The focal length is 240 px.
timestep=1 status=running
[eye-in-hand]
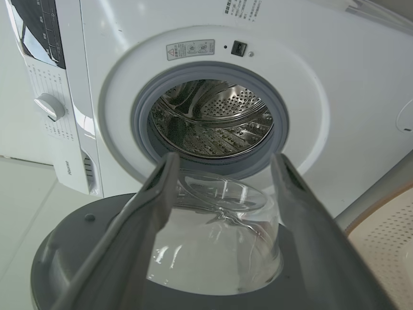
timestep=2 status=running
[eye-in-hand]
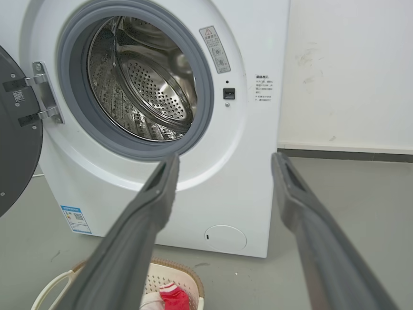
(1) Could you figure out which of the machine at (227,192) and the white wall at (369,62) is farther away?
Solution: the white wall
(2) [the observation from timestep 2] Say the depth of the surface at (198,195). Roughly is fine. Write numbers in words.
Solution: twenty-three inches
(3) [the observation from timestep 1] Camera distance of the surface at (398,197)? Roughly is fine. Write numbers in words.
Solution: sixteen inches
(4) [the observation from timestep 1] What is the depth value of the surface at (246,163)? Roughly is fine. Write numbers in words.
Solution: twenty-five inches
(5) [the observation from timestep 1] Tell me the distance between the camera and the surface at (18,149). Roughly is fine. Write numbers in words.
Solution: fifty-seven inches
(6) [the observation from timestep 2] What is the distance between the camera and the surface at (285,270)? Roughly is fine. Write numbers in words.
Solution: twenty-five inches
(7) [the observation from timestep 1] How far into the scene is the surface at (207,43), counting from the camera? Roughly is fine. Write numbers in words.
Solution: fifteen inches
